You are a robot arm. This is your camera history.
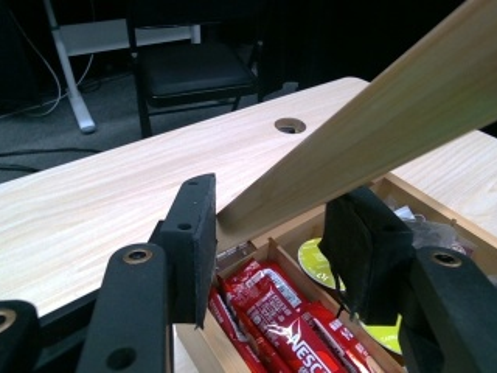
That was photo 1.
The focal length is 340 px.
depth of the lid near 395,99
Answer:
Somewhere near 4.9 cm.
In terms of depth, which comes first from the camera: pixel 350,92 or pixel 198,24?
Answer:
Pixel 350,92 is nearer.
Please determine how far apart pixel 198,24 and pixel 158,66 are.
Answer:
They're about 22.8 cm apart.
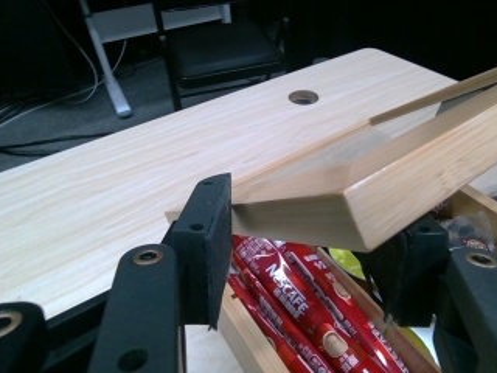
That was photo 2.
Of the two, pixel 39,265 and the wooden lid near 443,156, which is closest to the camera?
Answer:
Pretty sure it's the wooden lid near 443,156.
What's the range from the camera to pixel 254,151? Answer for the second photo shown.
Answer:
It's roughly 45.1 cm from the lens.
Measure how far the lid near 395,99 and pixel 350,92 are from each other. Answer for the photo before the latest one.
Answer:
Roughly 63.1 cm.
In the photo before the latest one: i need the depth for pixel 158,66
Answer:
Pixel 158,66 sits about 124.0 cm away.
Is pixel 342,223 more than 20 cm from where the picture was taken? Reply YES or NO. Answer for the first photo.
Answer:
NO
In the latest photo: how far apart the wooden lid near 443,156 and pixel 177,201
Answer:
Approximately 34.2 cm.
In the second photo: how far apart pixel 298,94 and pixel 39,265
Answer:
That's roughly 43.2 cm.
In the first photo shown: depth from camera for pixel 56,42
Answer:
I'd estimate 164.2 cm.
